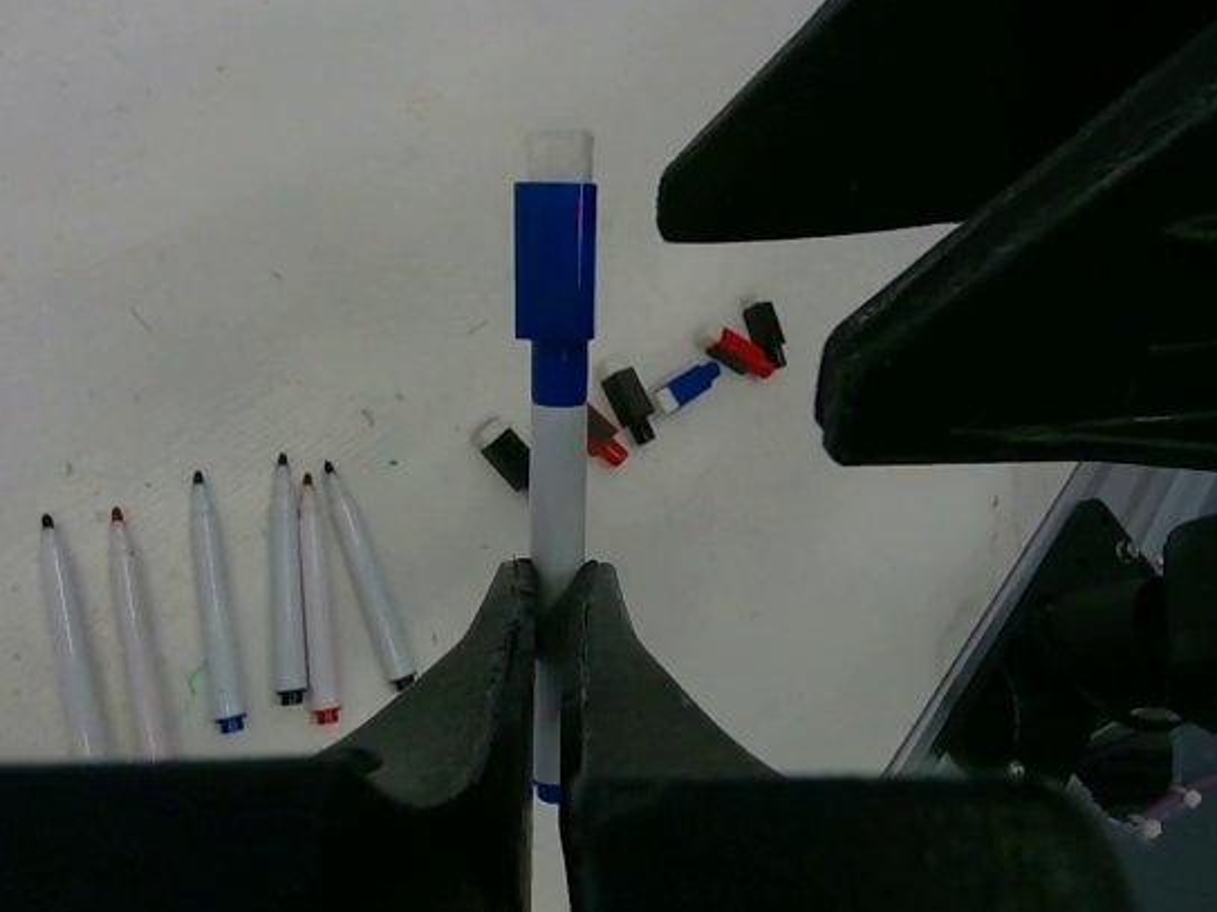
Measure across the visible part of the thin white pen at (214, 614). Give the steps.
Real span ~ 8.8 cm
Edge pixels: (196, 474), (230, 734)
Span in the image = sqrt((230 - 196)**2 + (734 - 474)**2) = 262 px
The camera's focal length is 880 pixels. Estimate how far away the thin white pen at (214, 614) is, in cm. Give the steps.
Depth = focal length * real span / span in the image = 880 * 8.8 / 262 = 29.6 cm
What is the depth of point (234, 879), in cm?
3.1
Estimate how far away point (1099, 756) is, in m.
0.457
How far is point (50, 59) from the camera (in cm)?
32.2
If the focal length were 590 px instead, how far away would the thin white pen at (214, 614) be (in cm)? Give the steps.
Depth = focal length * real span / span in the image = 590 * 8.8 / 262 = 19.8 cm
